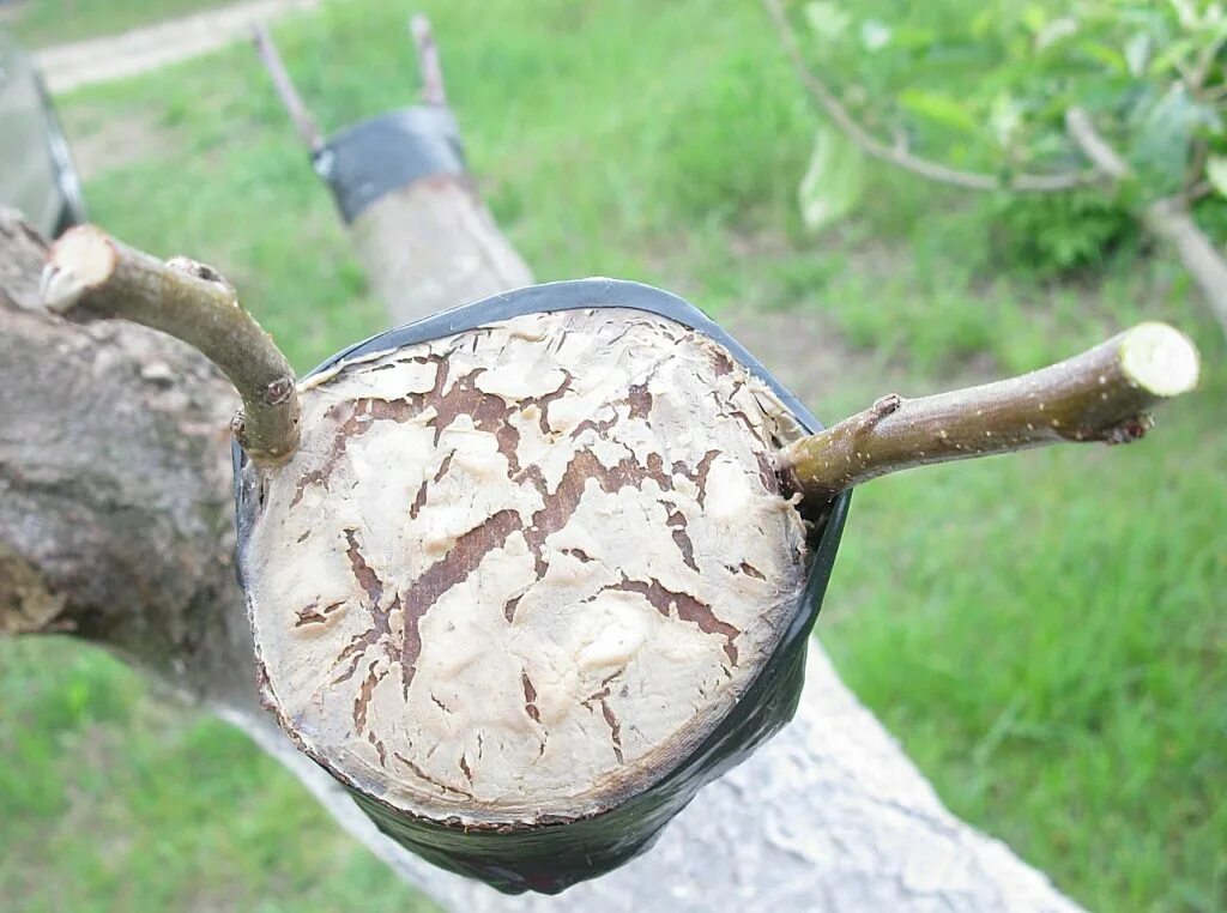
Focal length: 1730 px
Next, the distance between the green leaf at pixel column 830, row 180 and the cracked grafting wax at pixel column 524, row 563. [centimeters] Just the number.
43.1
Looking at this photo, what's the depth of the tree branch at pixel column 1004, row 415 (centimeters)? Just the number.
23.3
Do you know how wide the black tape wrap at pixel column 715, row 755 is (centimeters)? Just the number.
9.0
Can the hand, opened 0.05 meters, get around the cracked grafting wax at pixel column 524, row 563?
no
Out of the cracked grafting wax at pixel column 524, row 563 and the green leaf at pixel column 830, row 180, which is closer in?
cracked grafting wax
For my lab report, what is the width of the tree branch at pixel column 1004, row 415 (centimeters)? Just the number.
0.9
